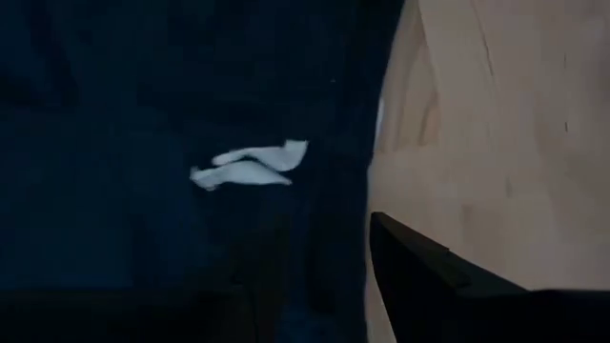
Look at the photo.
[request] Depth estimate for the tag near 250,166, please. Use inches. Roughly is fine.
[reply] 7 inches
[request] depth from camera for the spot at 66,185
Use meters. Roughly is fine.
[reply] 0.17 meters
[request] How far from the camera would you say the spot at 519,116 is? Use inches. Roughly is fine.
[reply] 6 inches
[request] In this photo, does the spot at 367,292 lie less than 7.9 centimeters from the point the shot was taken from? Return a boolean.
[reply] False
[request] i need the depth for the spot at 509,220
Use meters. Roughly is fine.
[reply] 0.16 meters
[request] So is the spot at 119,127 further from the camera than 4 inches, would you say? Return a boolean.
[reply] True
